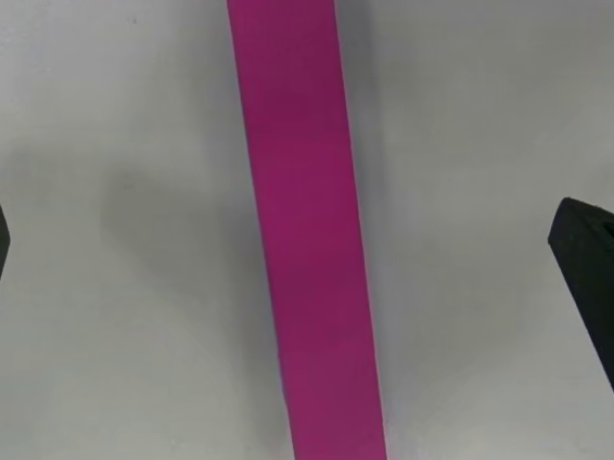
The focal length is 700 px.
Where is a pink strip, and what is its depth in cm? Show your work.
Location: (305, 203)
Edge pixels: (257, 213), (358, 201)
Span in the image = √((358 - 257)² + (213 - 201)²) = 102 px
Actual span ≈ 2.0 cm
Depth = focal length × actual span / span in the image = 700 × 2.0 / 102 = 13.7 cm
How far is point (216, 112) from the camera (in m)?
0.144
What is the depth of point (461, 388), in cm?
16.0
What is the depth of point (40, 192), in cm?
14.6
